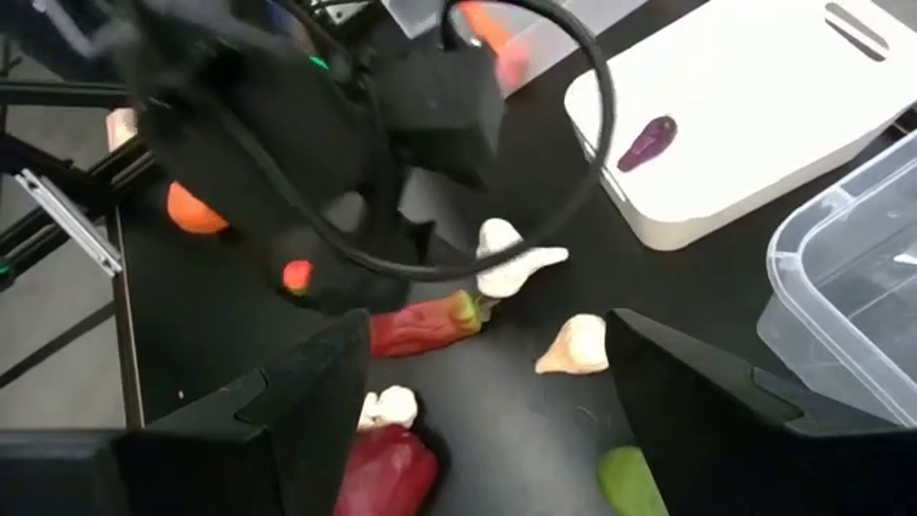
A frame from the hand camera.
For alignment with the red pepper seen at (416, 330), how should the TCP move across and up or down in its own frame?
1.7 inches left and 5.4 inches down.
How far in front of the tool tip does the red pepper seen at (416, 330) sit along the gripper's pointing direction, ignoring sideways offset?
9.6 inches.
